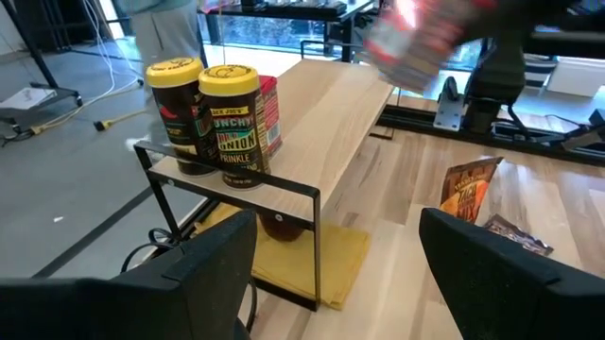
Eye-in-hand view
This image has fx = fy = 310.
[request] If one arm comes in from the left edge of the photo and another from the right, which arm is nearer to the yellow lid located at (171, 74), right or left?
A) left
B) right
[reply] A) left
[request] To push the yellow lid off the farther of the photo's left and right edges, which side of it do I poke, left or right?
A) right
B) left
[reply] B) left
